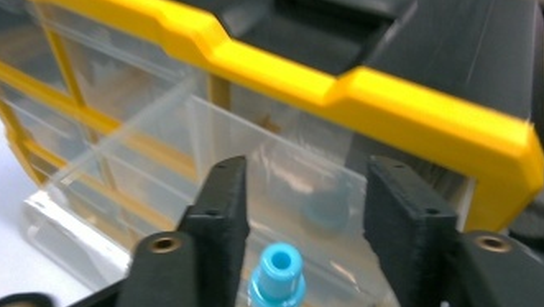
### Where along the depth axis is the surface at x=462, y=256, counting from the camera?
about 6.7 cm

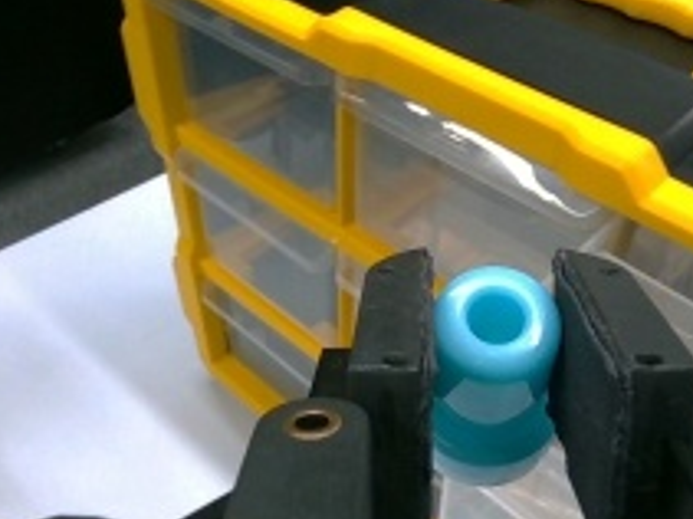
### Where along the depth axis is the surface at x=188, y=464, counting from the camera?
about 48.3 cm

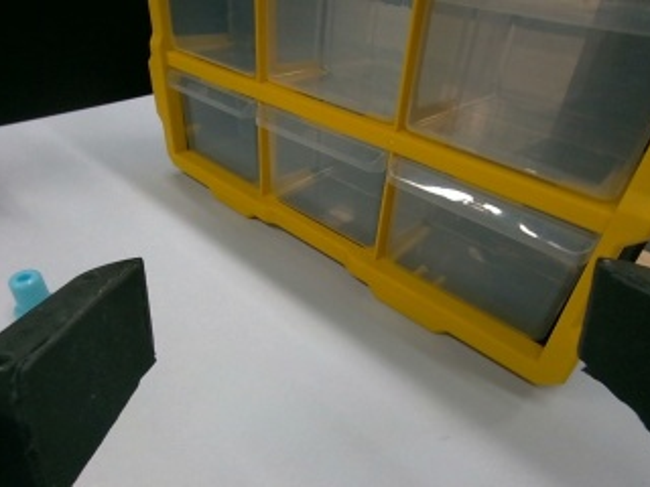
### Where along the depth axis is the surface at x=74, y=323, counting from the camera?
about 6.7 cm

